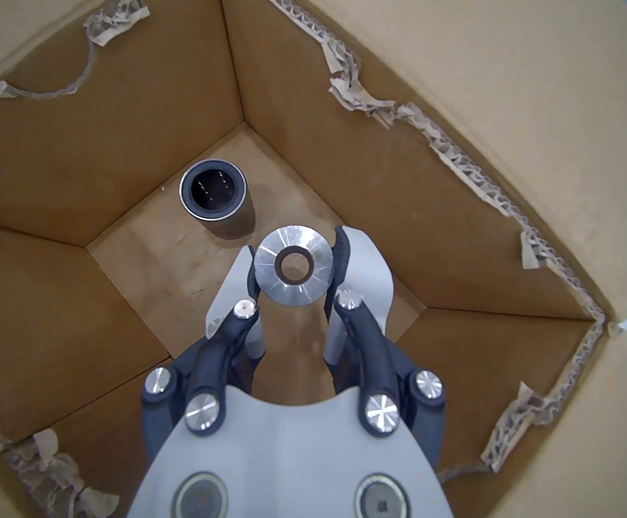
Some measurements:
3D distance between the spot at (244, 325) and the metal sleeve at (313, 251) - 4.1 cm
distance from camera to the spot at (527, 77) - 9.8 cm
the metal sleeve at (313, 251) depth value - 10.4 cm
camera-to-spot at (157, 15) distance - 11.8 cm
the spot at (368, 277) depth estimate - 9.1 cm
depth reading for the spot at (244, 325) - 8.3 cm
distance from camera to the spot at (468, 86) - 10.1 cm
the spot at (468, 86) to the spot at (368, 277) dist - 10.0 cm
